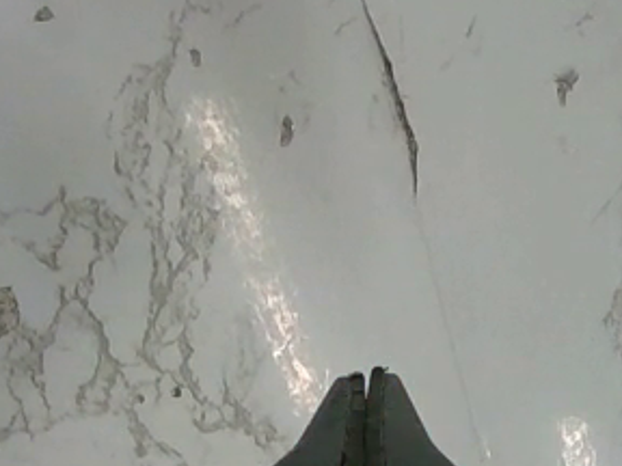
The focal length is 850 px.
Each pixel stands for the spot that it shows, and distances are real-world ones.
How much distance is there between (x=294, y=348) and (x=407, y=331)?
0.034 m

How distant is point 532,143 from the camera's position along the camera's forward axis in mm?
238

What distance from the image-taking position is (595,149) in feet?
0.812

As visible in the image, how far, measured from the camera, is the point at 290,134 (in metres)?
0.210

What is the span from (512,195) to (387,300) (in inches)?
1.88

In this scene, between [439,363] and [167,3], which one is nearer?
[167,3]

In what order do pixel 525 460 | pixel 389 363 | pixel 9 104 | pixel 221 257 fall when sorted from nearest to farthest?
pixel 9 104, pixel 221 257, pixel 389 363, pixel 525 460

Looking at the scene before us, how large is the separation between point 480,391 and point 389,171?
0.075 m

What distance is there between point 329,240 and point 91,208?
60 millimetres

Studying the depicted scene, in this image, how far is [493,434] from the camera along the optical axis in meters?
0.255

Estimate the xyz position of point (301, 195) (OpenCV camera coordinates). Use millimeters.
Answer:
(-2, -9, 215)

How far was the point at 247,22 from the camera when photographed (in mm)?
201

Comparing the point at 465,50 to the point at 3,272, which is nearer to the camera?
the point at 3,272

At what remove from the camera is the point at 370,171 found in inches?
8.70

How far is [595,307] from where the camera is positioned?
260 mm

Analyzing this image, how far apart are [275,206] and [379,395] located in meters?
0.092

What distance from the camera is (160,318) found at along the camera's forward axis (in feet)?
0.680

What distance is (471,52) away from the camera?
22.5 centimetres

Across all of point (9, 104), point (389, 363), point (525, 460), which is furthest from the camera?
point (525, 460)

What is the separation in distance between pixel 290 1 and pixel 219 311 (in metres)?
0.077

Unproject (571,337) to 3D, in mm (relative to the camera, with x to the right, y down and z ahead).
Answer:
(82, 33, 259)

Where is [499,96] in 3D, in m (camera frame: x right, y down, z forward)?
(0.052, -0.037, 0.231)

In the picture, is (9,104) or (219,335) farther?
(219,335)
